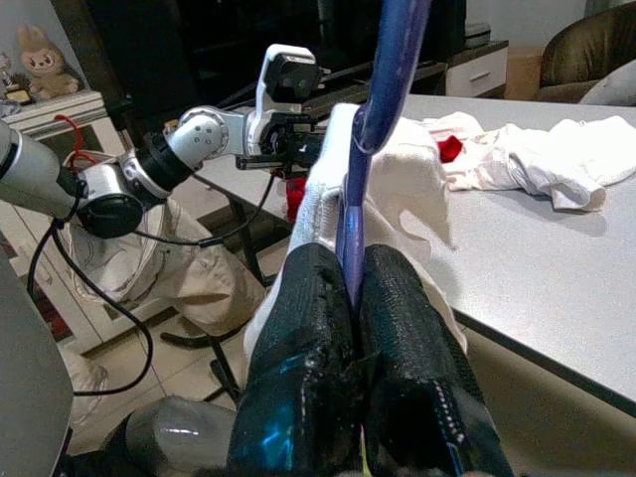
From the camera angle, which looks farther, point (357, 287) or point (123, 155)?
point (123, 155)

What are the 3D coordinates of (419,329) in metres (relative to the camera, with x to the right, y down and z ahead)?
(0.017, 0.016, 0.063)

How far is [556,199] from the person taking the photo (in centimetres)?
51.7

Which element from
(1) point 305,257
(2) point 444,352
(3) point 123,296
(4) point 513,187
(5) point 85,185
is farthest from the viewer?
(3) point 123,296

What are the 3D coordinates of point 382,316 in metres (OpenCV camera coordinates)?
(0.012, 0.014, 0.067)

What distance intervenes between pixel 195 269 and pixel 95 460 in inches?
20.69

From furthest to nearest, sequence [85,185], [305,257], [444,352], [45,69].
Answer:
1. [45,69]
2. [85,185]
3. [305,257]
4. [444,352]

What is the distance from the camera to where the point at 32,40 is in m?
1.280

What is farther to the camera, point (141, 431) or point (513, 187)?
point (513, 187)

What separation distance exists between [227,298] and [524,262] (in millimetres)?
679

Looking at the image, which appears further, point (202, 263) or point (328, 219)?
point (202, 263)

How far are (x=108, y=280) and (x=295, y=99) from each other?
66.2cm

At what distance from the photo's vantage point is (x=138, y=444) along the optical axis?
434 mm

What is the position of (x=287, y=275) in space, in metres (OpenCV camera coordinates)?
(-0.005, 0.008, 0.078)

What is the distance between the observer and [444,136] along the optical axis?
2.508ft

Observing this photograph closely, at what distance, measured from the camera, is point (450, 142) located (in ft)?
2.247

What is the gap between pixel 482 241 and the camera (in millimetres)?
490

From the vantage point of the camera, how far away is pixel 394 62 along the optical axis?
6.3 centimetres

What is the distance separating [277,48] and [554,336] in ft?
1.174

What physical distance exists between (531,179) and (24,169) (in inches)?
23.59

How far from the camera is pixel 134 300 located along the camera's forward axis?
2.843 ft

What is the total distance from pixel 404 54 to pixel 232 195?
2.588ft

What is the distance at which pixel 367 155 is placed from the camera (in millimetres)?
79
